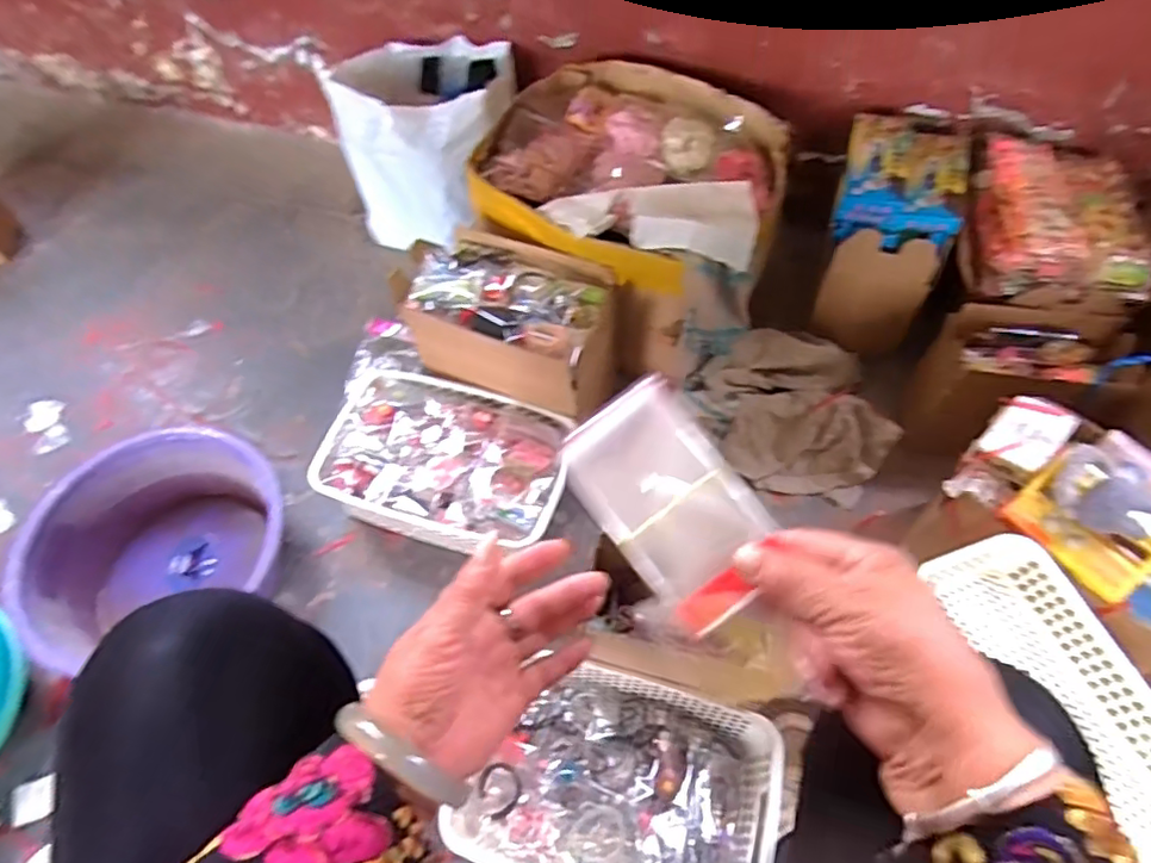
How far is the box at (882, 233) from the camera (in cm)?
93.8
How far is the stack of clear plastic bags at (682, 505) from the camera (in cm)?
34.3
